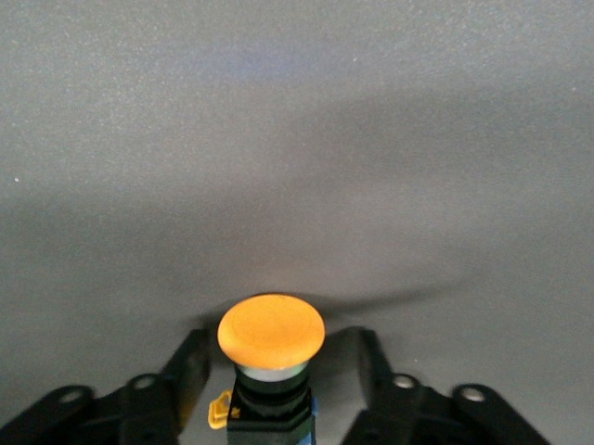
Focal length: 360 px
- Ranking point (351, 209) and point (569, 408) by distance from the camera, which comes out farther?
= point (569, 408)
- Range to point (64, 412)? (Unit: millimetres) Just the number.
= 99
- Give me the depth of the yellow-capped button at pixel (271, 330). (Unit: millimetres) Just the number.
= 131
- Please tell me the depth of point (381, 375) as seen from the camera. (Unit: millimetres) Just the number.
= 119
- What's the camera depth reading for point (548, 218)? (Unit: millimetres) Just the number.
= 138
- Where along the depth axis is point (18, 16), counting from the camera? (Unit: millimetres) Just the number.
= 115
